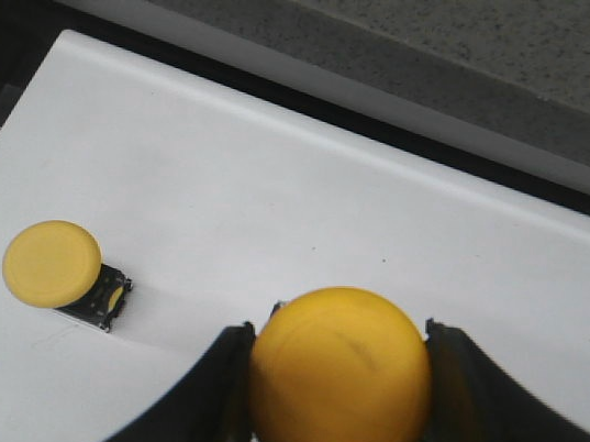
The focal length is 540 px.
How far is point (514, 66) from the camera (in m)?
0.273
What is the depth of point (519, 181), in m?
0.364
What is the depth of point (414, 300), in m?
0.327
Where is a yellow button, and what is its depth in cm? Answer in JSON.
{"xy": [52, 264], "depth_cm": 22.8}
